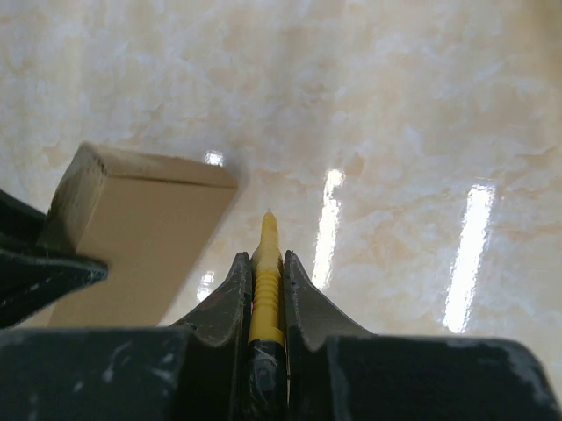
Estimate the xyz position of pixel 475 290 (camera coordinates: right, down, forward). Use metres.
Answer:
(0.166, 0.066, 0.290)

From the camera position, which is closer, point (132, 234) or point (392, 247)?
point (132, 234)

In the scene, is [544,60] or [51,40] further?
[51,40]

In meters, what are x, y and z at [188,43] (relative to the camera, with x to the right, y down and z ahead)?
(-0.092, -0.169, 0.339)

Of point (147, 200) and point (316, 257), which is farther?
point (316, 257)

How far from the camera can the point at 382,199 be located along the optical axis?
0.996 feet

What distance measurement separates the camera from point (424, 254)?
29.9cm

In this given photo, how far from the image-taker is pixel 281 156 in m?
0.33

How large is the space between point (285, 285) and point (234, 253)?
0.25m

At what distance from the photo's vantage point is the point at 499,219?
27.8cm

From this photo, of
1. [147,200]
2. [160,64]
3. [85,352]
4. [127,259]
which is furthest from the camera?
[160,64]

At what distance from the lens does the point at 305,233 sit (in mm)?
328

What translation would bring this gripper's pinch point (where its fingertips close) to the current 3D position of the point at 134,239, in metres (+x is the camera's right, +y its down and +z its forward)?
(-0.109, 0.000, 0.116)

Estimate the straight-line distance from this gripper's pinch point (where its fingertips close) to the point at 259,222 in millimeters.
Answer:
193

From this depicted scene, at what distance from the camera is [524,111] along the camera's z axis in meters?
0.26

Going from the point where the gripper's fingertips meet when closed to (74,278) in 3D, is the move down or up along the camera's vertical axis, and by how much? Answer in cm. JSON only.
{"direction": "down", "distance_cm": 2.5}

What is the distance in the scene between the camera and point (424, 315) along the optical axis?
0.30 metres

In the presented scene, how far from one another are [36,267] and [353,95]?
0.883 ft

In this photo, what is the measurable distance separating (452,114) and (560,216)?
0.377 feet

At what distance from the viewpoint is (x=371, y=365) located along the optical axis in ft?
0.10

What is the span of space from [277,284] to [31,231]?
212mm

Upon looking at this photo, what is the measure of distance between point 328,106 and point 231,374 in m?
0.28

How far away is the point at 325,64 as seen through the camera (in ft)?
0.99

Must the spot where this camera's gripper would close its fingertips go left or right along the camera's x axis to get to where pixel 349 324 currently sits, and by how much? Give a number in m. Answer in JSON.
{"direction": "right", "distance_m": 0.019}

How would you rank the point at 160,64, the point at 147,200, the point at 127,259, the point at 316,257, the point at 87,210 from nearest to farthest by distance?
the point at 87,210 → the point at 147,200 → the point at 127,259 → the point at 316,257 → the point at 160,64

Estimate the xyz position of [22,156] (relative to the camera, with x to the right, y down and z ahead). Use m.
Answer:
(-0.321, -0.071, 0.422)

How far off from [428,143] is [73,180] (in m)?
0.27
